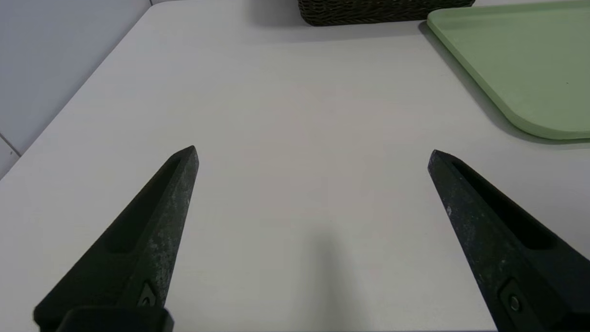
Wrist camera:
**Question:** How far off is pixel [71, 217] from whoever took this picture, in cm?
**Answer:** 22 centimetres

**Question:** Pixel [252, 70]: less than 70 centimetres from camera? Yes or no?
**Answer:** yes

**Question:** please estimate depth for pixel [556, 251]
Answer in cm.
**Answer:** 7 centimetres

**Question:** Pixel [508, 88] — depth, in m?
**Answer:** 0.30 metres

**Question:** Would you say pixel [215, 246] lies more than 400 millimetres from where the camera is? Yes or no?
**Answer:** no

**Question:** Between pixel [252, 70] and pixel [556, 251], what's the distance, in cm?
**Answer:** 33 centimetres

